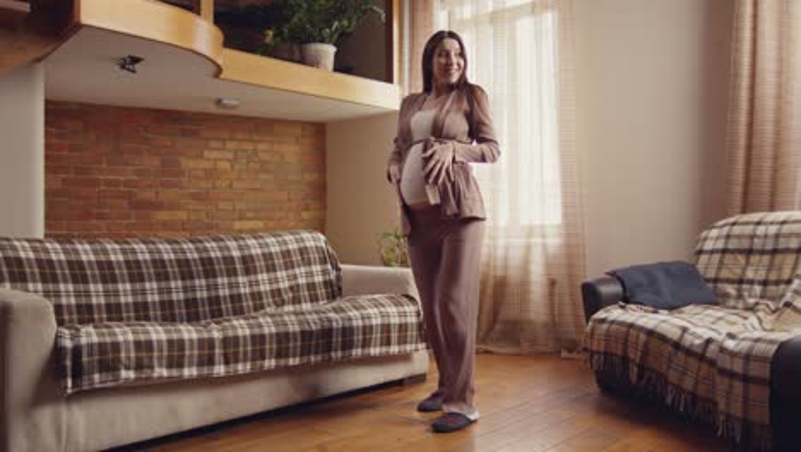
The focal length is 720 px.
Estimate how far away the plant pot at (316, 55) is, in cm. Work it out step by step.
Endpoints: (300, 50), (336, 50)
Actual size: about 23.8 cm
Apparent size = 336 - 300 = 36 px
Distance = focal length * actual size / apparent size = 720 * 23.8 / 36 = 476.0 cm
